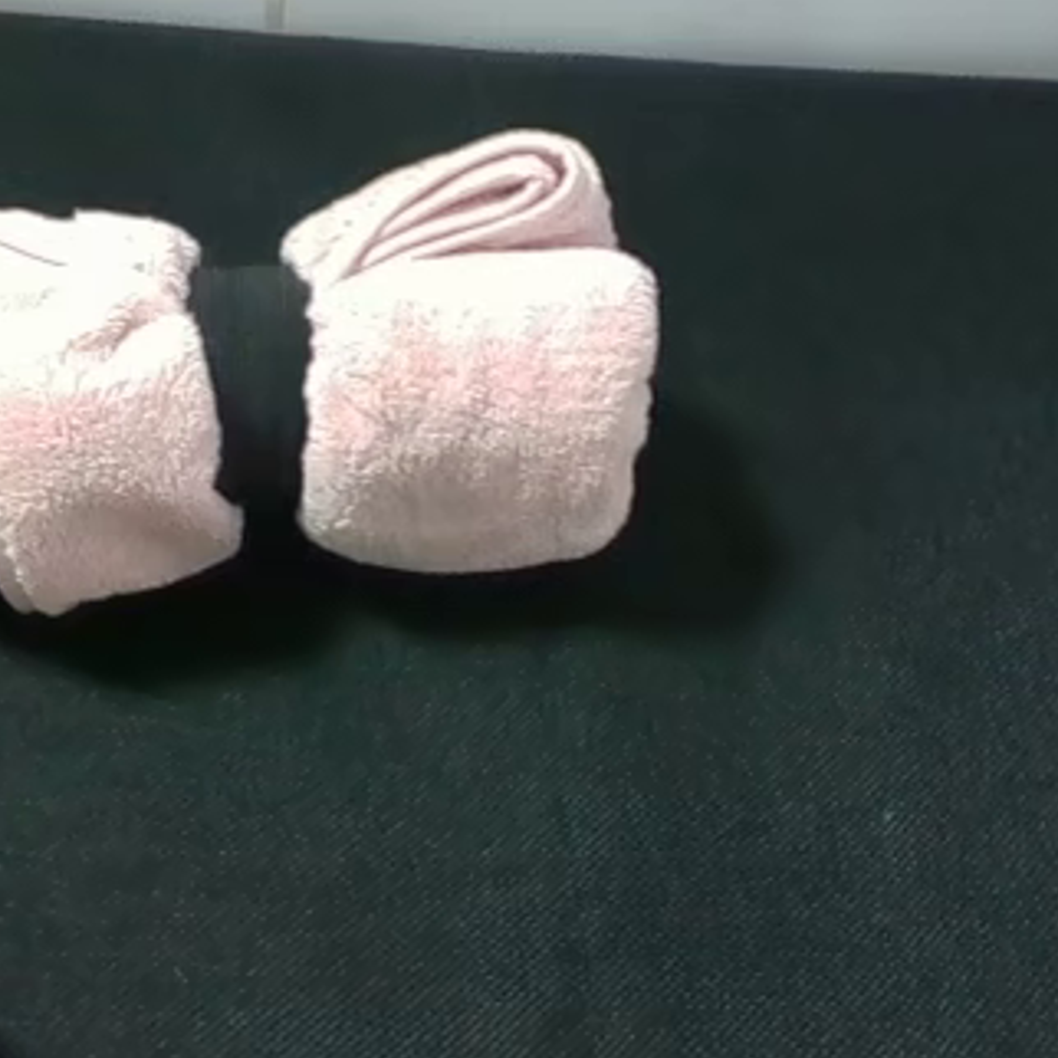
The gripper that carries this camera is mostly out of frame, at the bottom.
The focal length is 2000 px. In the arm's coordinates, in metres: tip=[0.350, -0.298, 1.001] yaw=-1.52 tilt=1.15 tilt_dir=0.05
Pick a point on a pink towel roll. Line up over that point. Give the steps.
Pink towel roll: pixel (271, 369)
Going straight down, the gripper lands: below the image
Error right in the image ≈ -0.034 m
Error up in the image ≈ 0.281 m
Image right, in the arm's axes = (cos(yaw), sin(yaw)) = (cos(-1.52), sin(-1.52)) = (0.051, -0.999)
Image up, in the arm's axes = (-sin(yaw), cos(yaw)) = (0.999, 0.051)
Move = error right * image right + error up * image up = -0.034 * (0.051, -0.999) + 0.281 * (0.999, 0.051) = (0.279, 0.048) m
Target = tip + move = (0.350, -0.298) + (0.279, 0.048) = (0.629, -0.250) m
Length of the move = sqrt(0.279^2 + 0.048^2) = 0.283 m
Lined up before the move (within 0.02 m)? 0.283 >= 0.02, so no
